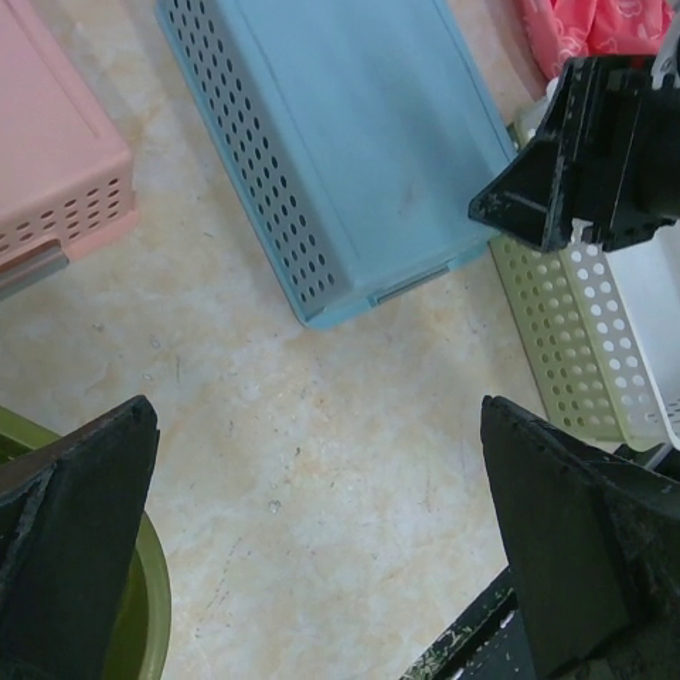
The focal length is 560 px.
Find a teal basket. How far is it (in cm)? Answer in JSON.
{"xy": [357, 131], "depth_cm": 38.1}
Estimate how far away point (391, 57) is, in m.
0.404
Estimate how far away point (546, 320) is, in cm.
48.3
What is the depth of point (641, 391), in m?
0.409
